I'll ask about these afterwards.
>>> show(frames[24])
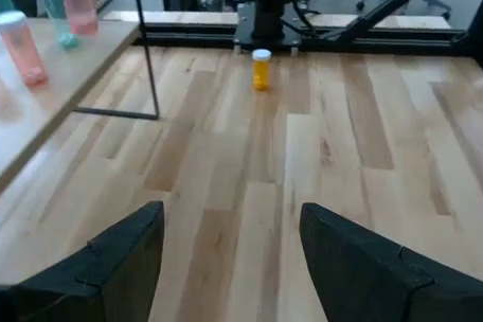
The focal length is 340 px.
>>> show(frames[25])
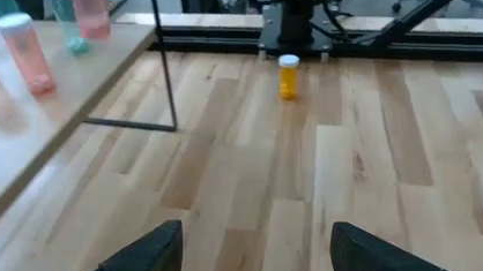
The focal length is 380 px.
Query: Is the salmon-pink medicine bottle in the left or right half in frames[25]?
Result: left
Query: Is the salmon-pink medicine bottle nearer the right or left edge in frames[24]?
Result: left
